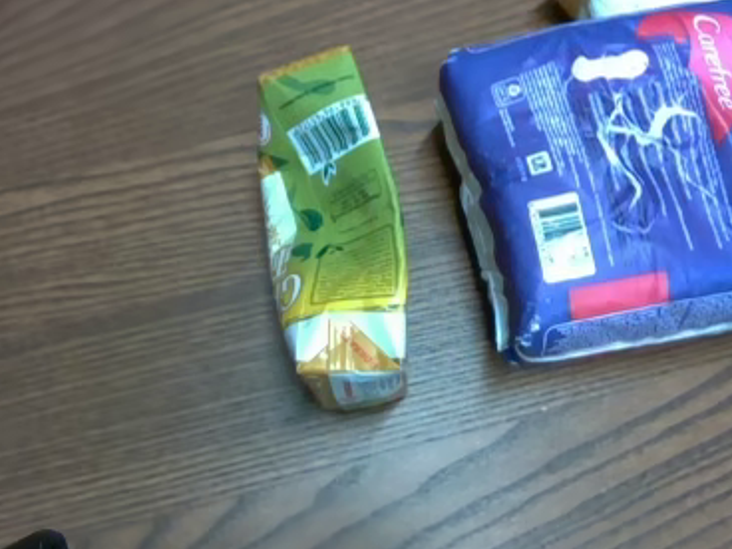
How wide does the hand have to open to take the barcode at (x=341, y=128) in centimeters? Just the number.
1.9
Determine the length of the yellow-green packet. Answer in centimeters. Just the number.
13.5
